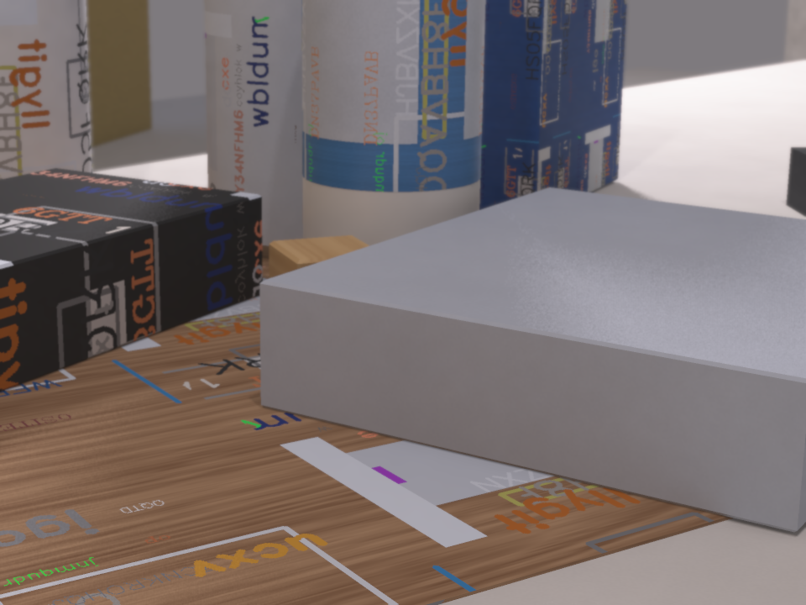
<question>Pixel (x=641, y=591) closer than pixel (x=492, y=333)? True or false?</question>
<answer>True.</answer>
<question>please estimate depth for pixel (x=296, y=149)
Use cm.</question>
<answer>54.3</answer>
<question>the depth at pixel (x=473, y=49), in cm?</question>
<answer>48.1</answer>
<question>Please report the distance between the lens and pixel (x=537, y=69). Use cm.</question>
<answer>62.3</answer>
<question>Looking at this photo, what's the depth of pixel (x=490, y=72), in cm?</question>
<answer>63.3</answer>
